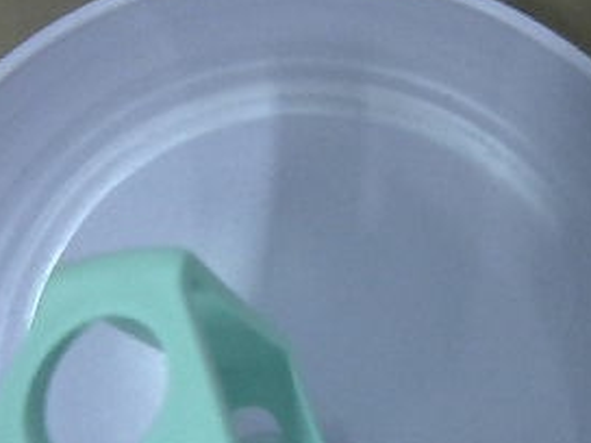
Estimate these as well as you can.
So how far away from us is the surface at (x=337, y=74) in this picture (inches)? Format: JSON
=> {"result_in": 9}
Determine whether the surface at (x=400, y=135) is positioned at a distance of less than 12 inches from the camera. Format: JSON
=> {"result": true}
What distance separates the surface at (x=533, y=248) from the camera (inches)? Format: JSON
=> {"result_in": 9}
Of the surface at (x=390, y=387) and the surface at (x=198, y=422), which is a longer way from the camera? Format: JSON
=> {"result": "surface at (x=390, y=387)"}
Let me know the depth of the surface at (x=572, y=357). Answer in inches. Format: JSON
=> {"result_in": 9}
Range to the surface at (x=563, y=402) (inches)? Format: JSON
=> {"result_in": 9}
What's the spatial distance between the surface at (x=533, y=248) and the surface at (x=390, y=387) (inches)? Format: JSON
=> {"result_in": 2}
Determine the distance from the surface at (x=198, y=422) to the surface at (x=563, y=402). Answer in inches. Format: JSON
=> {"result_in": 5}
